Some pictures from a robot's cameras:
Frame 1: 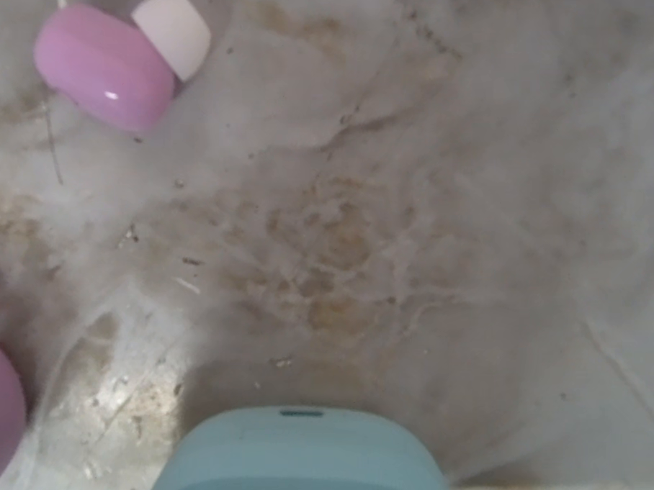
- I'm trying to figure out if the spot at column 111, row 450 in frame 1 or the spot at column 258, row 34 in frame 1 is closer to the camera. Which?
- the spot at column 258, row 34 in frame 1
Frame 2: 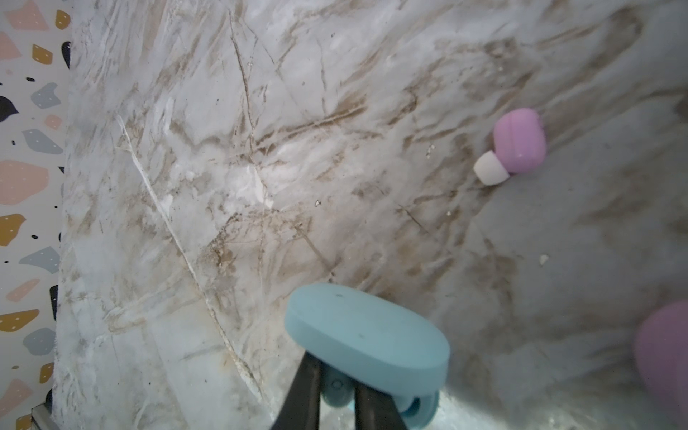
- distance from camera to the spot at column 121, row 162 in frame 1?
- 8.9 cm
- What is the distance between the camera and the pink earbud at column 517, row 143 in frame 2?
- 8.5 cm
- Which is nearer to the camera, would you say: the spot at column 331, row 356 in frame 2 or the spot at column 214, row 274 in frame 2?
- the spot at column 331, row 356 in frame 2
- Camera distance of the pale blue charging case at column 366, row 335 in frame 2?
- 7.4 cm
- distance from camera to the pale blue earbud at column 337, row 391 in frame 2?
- 7.7 cm
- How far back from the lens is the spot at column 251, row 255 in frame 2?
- 16.1 cm
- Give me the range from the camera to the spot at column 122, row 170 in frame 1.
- 9.0 cm
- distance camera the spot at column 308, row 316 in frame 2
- 8.1 cm
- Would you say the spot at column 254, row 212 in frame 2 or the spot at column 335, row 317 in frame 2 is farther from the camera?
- the spot at column 254, row 212 in frame 2
